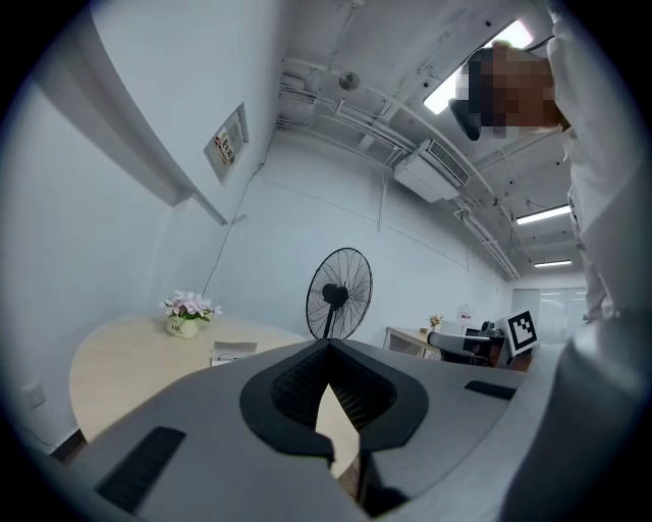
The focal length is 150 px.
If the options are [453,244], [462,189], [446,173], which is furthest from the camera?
[453,244]

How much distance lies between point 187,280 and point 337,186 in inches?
81.14

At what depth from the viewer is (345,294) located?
4.104 feet

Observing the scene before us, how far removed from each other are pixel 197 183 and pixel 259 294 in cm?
121.4

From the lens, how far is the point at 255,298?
5.165ft

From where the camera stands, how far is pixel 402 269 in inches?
87.77

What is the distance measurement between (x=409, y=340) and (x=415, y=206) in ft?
7.185

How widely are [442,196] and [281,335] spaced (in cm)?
292.8

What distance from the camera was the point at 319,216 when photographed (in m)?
1.904

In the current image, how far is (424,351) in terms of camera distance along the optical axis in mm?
2180

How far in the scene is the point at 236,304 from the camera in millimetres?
1500

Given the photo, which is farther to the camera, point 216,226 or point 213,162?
point 216,226

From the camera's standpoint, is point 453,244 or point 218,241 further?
point 453,244

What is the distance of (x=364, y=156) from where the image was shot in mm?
2112

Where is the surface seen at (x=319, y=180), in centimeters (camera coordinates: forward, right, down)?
(195.0, -12.3, -111.0)

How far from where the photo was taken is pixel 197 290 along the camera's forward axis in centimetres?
120.6

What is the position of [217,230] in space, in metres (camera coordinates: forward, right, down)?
(1.367, -1.141, -0.323)

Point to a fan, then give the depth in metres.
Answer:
(339, 294), 1.232 metres
